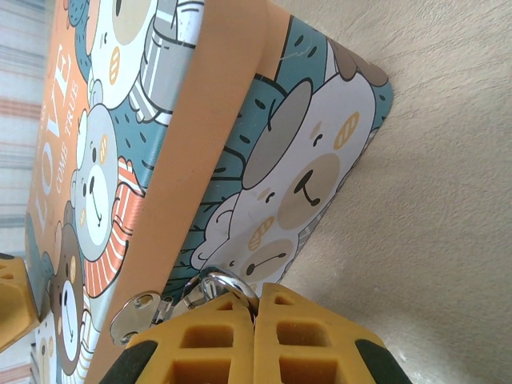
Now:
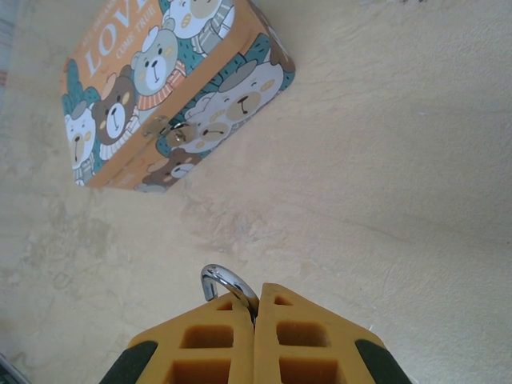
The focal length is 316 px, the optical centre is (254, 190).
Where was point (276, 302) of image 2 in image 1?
on the gripper
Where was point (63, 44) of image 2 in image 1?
hidden
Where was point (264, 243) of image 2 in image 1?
hidden
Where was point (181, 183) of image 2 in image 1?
hidden
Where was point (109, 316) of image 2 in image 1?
out of view
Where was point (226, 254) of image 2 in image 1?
hidden
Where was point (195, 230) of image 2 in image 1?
hidden
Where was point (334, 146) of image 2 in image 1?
[418, 195]
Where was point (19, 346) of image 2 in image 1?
out of view
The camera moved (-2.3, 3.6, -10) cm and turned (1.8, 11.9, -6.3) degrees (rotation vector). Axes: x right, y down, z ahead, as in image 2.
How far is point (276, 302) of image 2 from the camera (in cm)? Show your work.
In image 1: it moves with the camera, so can't triangulate
Depth ≈ 8.4 cm
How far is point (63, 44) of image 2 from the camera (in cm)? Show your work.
In image 1: hidden, so can't triangulate
Depth ≈ 47.1 cm
